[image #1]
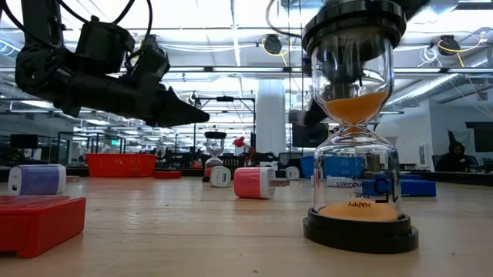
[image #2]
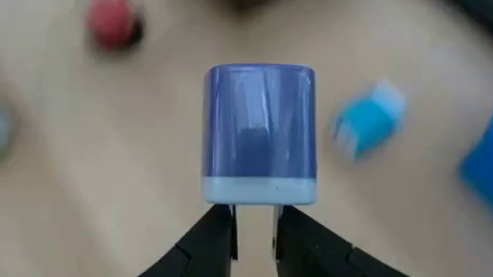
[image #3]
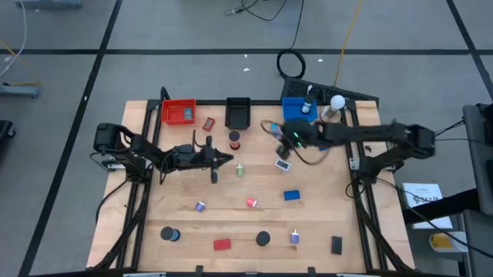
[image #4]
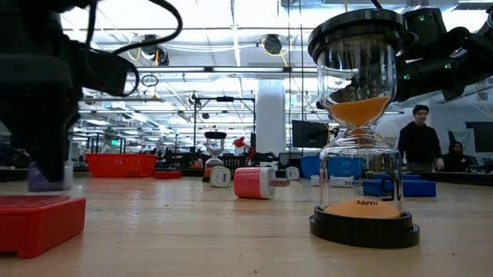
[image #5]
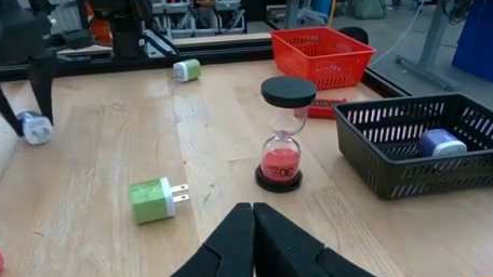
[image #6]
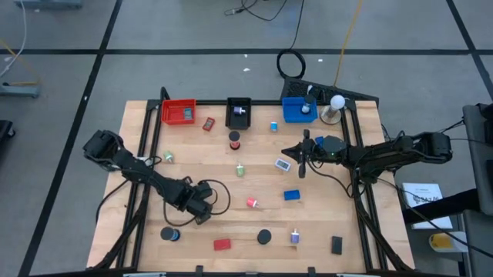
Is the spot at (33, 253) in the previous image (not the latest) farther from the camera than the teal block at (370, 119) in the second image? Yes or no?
yes
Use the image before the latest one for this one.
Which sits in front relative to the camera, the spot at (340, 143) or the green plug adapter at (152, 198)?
the green plug adapter at (152, 198)
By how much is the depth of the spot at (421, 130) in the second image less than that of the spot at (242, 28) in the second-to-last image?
186.9 centimeters
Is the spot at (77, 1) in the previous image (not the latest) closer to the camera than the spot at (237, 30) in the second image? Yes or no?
no
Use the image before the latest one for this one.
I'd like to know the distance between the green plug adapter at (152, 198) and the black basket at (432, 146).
27.6 centimeters
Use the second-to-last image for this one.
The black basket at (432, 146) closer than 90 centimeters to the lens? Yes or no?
yes
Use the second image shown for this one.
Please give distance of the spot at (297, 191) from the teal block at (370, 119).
14.5 centimeters
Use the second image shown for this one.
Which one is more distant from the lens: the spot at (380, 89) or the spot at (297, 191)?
the spot at (380, 89)
